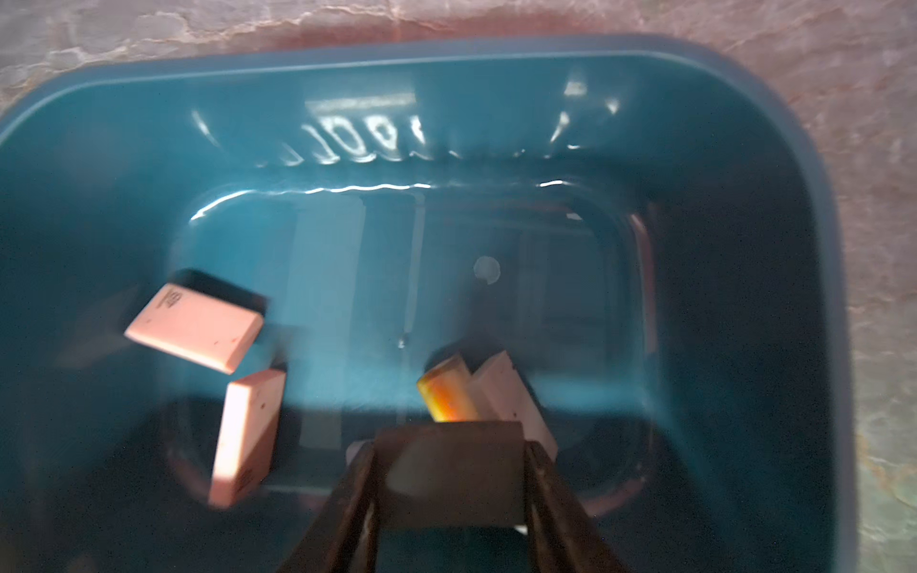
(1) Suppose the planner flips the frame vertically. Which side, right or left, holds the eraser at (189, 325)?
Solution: Left
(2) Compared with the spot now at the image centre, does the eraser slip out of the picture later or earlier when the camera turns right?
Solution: Earlier
